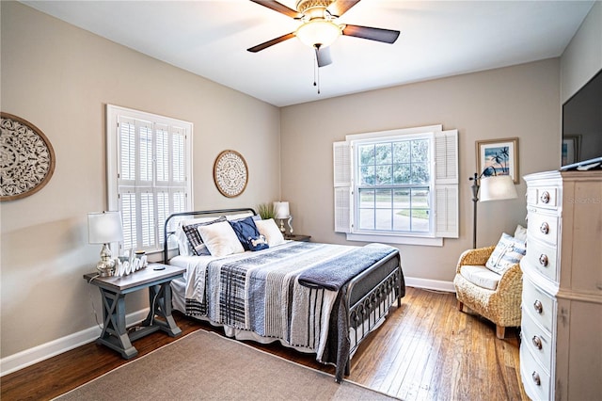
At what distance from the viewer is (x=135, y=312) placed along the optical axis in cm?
312

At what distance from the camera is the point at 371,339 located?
2727 millimetres

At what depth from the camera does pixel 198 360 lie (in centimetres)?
238

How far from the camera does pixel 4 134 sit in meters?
2.26

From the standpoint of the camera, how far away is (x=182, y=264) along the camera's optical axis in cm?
314

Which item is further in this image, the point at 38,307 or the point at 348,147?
the point at 348,147

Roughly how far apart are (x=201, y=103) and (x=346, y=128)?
7.08 ft

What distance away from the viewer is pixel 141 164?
3.18 metres

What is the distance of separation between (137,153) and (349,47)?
2489 mm

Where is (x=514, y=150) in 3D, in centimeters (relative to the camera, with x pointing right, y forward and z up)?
(258, 360, 61)

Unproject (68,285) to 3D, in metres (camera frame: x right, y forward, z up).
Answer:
(-2.04, 2.62, -0.75)

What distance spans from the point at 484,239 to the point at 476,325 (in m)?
1.23

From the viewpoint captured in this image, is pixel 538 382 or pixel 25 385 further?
pixel 25 385

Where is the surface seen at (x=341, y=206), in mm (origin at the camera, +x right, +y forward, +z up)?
(645, 4715, -96)

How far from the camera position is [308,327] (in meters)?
2.29

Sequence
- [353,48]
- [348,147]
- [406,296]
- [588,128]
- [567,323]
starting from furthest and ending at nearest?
[348,147] > [406,296] > [353,48] > [588,128] > [567,323]

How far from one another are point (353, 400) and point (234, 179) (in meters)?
3.20

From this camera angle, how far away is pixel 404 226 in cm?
431

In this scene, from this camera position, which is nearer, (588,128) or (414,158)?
(588,128)

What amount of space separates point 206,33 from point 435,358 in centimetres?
350

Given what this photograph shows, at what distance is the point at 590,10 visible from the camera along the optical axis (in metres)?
2.49

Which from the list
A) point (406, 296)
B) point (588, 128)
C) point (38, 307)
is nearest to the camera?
point (588, 128)

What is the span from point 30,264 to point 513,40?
15.8ft
